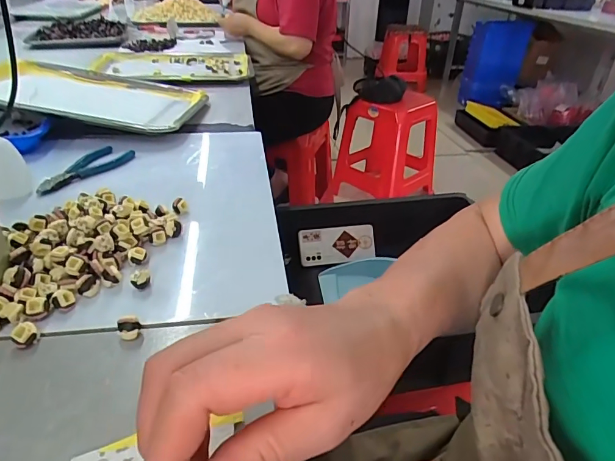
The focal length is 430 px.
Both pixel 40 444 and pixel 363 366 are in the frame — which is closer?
pixel 363 366

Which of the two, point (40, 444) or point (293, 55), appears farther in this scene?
point (293, 55)

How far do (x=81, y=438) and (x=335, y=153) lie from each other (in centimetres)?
182.0

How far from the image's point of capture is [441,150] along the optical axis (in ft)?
8.075

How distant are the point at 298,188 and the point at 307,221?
2.914 feet

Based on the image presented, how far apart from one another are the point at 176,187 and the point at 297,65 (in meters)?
0.798

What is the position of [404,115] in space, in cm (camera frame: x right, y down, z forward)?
(38.9, -46.0, 171.1)

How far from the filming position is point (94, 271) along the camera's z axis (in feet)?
1.164

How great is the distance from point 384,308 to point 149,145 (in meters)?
0.482

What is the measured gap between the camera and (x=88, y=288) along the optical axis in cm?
34.0

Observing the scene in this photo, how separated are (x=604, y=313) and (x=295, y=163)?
57.28 inches

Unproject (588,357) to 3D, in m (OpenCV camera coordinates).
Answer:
(0.127, 0.057, 0.194)

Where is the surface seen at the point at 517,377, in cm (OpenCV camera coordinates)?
(9.9, 6.9, 20.1)

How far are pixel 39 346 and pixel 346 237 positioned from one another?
0.675m

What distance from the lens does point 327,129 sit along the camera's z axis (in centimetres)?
154.3

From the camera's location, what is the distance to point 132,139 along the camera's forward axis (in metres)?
0.605

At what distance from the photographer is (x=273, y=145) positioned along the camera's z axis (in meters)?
1.415

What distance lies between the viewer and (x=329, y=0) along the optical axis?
141.3cm

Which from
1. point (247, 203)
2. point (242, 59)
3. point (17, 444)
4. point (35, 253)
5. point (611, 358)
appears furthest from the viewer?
point (242, 59)

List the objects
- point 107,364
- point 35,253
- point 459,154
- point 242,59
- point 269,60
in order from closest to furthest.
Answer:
point 107,364 < point 35,253 < point 242,59 < point 269,60 < point 459,154

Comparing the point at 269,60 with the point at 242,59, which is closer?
the point at 242,59

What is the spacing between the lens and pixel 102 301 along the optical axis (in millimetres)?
339

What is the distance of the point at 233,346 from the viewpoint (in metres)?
0.167
